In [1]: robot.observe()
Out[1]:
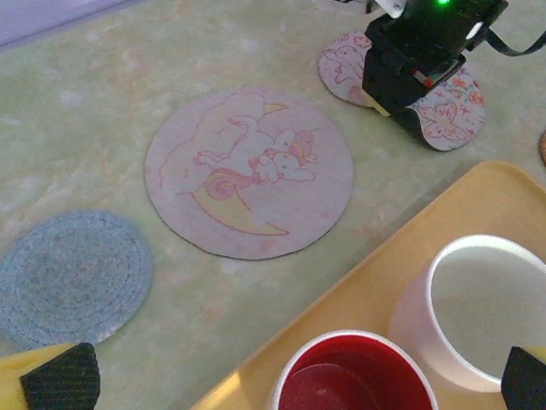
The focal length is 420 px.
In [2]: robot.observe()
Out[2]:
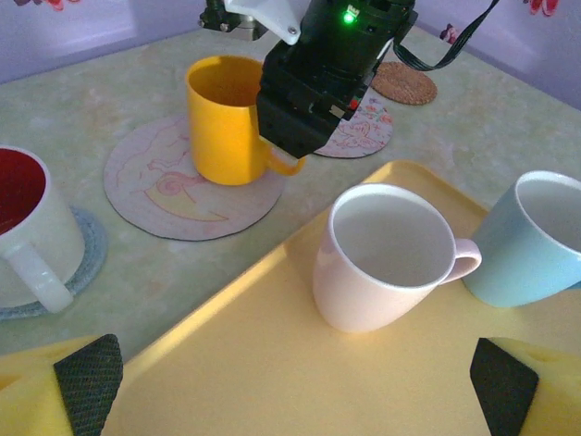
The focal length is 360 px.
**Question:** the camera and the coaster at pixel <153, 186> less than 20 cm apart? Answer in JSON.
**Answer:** {"answer": false}

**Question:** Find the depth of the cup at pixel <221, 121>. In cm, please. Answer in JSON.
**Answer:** {"answer_cm": 29.4}

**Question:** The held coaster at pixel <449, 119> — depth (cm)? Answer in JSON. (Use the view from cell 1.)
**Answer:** {"answer_cm": 41.8}

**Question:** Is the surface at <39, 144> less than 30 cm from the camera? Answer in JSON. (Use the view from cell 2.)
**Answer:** {"answer": false}

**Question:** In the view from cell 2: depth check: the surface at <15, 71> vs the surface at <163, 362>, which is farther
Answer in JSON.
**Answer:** {"answer": "surface at <15, 71>"}

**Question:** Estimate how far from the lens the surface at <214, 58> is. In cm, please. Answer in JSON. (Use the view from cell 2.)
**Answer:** {"answer_cm": 32.4}

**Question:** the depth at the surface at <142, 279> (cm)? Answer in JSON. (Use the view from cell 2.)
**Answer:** {"answer_cm": 29.2}

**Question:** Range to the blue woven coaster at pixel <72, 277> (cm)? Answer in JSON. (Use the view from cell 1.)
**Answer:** {"answer_cm": 30.2}

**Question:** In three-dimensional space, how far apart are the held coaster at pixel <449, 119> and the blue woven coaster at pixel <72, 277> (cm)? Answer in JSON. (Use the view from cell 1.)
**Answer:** {"answer_cm": 36.8}

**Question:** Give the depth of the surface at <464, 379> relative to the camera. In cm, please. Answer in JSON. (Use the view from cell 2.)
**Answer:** {"answer_cm": 27.7}

